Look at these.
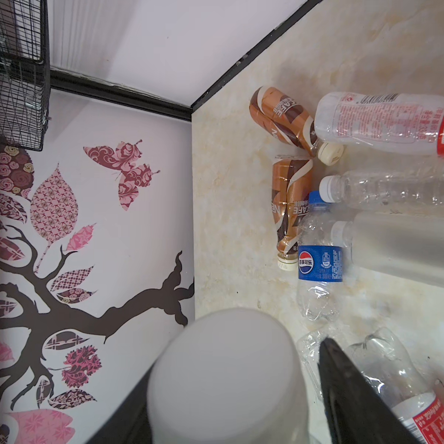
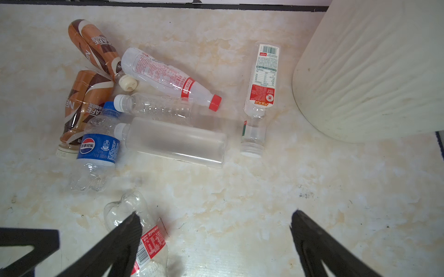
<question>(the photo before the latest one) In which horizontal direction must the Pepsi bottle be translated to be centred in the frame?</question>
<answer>left</answer>
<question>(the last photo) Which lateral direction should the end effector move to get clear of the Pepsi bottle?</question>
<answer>right</answer>
